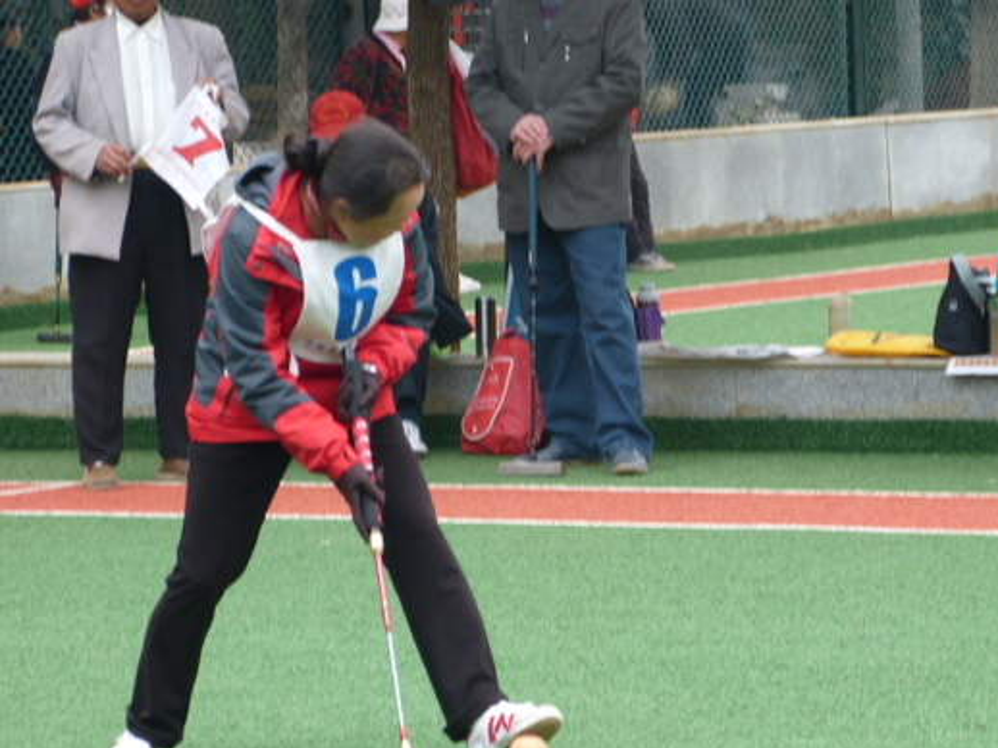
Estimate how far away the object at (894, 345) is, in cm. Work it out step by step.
Opposite edges: (825, 348), (946, 352)
True span: about 38.1 cm
Span in the image = sqrt((946 - 825)^2 + (352 - 348)^2) = 121 px
Focal length: about 6810 px
Distance = focal length * true span / span in the image = 6810 * 38.1 / 121 = 2144.3 cm
